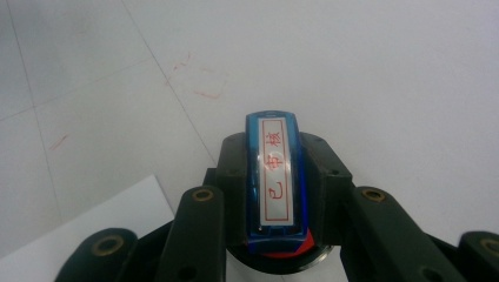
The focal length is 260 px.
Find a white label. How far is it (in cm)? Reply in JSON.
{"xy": [274, 158], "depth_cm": 8.9}
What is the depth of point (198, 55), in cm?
20.2
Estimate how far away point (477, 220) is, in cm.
13.8
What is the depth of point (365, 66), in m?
0.193
